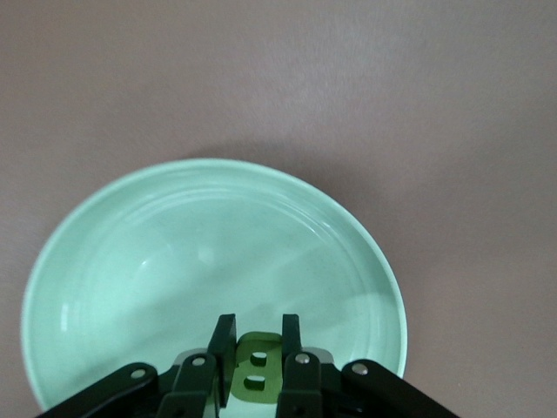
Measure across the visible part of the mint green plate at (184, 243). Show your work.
Physical size ≈ 17.7 cm
Edge pixels: (25, 292), (385, 259)
Apparent size = √((385 − 25)² + (292 − 259)²) = 362 px
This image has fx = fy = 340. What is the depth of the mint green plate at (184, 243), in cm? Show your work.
Distance from the camera = focal length × physical size / apparent size = 340 × 17.7 / 362 = 16.6 cm
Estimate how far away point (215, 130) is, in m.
0.18
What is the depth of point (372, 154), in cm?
17.8
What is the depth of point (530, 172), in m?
0.18
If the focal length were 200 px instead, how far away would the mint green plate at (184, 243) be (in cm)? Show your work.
Distance from the camera = focal length × physical size / apparent size = 200 × 17.7 / 362 = 9.8 cm
